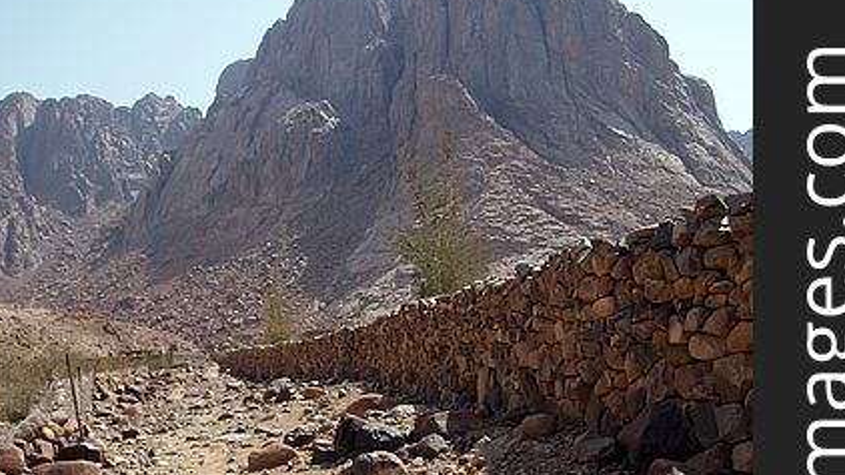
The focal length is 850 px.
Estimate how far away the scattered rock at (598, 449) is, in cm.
605.5
